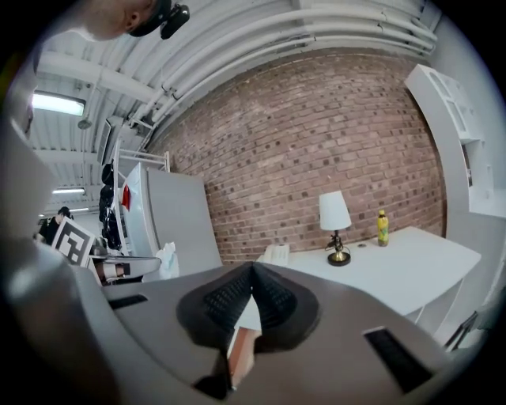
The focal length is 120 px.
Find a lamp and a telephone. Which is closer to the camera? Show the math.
Lamp: at (334, 215), depth ≈ 50.1 cm
Telephone: at (277, 253), depth ≈ 77.3 cm
Depths: 50.1 < 77.3
Closer: lamp
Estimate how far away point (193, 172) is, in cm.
114.5
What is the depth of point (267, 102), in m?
0.837
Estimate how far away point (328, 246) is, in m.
0.610
